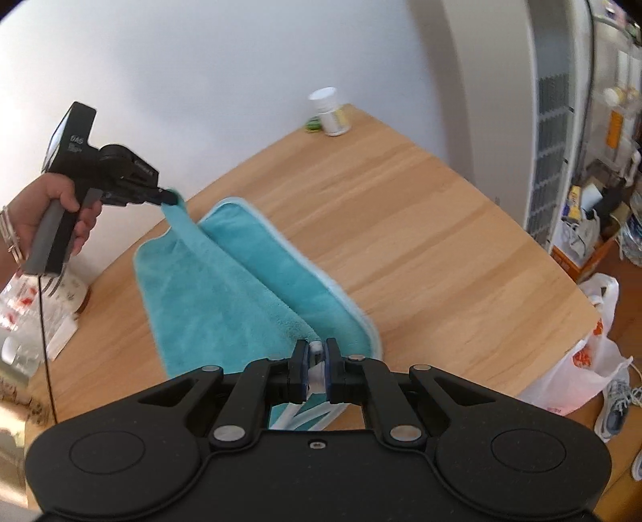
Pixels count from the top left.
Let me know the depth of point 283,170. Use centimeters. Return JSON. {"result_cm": 42.5}
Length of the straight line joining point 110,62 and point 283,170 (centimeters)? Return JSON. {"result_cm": 33.5}
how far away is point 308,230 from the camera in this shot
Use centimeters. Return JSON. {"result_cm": 33.1}
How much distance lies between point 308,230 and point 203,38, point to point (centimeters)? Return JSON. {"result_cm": 33.9}
